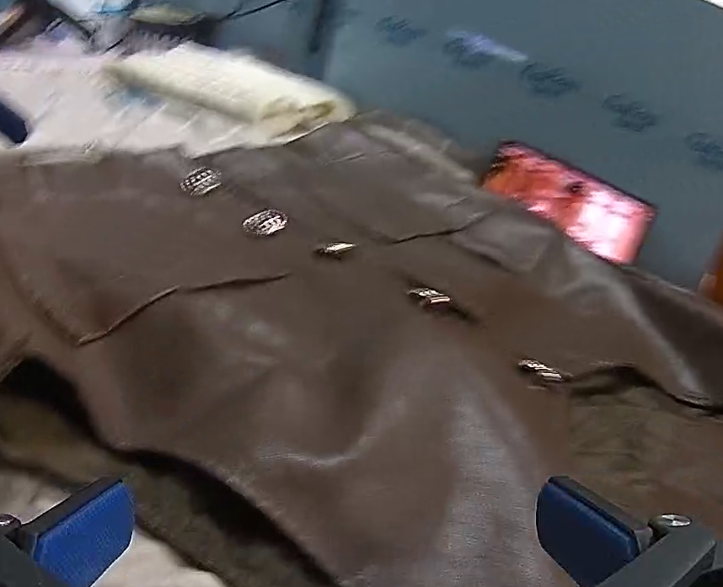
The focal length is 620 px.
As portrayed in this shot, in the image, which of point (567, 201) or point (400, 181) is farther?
point (567, 201)

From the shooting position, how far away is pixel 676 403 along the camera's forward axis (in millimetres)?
319

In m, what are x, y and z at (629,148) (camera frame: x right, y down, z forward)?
(0.245, -0.134, 0.526)

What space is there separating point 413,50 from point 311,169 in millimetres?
229

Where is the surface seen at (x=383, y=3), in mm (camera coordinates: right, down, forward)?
(26, -306, 614)

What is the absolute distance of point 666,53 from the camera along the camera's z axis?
0.484 metres

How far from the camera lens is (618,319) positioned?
1.273ft

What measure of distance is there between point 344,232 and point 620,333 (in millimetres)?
188

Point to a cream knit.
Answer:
[227,88]

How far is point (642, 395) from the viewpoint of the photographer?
318 mm

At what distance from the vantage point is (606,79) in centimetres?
52.0

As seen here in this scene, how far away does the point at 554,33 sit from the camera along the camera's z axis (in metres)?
0.532

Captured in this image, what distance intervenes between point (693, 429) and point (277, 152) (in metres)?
0.358

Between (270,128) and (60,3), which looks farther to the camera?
(60,3)

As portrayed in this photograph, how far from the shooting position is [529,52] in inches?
21.69

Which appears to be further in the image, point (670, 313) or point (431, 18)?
point (431, 18)

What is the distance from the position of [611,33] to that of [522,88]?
0.104 meters

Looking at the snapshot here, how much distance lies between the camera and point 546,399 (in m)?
0.277
